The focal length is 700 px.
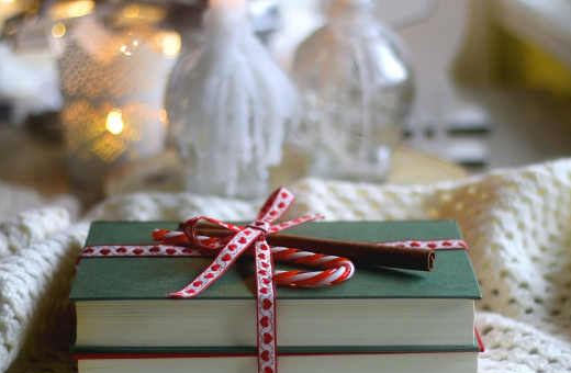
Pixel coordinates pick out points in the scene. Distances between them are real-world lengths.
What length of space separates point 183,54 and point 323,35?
0.19m

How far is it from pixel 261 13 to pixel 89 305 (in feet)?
2.46

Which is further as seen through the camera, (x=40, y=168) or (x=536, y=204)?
(x=40, y=168)

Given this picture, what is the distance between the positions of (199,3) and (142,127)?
0.23 m

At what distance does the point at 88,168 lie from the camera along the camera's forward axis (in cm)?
122

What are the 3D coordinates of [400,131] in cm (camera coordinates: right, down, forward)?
(16, -8, 100)

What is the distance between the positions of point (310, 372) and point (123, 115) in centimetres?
74

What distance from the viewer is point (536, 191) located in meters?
0.74

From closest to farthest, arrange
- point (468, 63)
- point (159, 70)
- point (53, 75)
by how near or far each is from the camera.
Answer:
point (159, 70) < point (53, 75) < point (468, 63)

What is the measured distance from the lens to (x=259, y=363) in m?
0.53

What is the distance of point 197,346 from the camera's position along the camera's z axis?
0.53m

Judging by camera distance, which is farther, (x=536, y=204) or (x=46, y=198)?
(x=46, y=198)

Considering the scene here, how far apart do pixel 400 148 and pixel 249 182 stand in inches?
12.6

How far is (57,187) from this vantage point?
1258mm

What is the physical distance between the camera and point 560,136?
1461 millimetres

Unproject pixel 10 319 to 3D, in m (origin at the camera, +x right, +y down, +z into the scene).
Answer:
(-0.21, 0.10, 0.55)

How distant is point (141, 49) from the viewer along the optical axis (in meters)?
1.11

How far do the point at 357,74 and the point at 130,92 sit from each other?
41 centimetres

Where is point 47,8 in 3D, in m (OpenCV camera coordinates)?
(-0.38, -0.28, 1.12)

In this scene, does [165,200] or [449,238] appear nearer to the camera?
[449,238]

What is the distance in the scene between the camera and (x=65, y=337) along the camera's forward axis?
0.64 meters

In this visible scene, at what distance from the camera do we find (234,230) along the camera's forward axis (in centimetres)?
59

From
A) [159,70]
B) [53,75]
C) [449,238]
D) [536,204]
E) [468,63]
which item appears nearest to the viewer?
[449,238]
